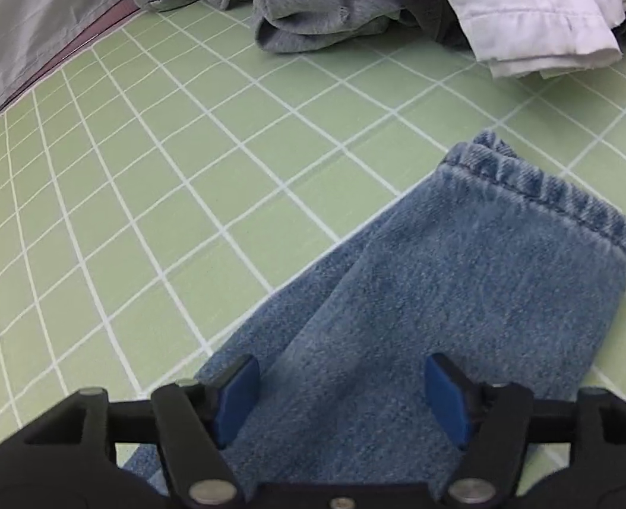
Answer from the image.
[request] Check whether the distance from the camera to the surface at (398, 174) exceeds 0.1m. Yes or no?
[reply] yes
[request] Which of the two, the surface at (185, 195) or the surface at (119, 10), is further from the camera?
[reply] the surface at (119, 10)
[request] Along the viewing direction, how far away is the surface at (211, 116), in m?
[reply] approx. 0.252m
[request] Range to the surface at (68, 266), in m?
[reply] approx. 0.215m
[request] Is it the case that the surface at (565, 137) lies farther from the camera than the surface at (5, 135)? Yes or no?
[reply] no
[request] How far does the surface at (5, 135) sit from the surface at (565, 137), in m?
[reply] approx. 0.428m
